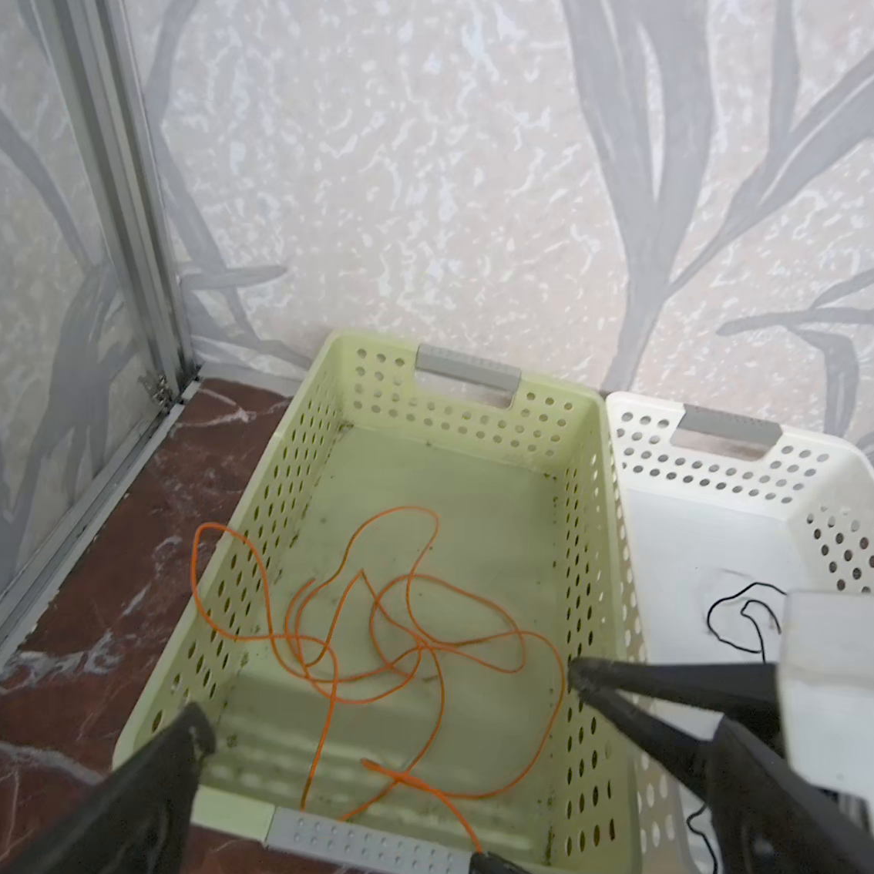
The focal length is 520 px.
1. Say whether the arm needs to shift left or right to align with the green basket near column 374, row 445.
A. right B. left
B. left
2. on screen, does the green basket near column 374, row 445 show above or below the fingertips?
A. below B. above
B. above
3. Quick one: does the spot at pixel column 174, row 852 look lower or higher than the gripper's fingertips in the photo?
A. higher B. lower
B. lower
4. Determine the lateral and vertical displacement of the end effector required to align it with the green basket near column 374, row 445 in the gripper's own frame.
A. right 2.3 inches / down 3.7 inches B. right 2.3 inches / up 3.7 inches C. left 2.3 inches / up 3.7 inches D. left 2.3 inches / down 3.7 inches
D. left 2.3 inches / down 3.7 inches
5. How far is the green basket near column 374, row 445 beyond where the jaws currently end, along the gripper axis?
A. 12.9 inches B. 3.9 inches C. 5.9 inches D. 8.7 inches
A. 12.9 inches
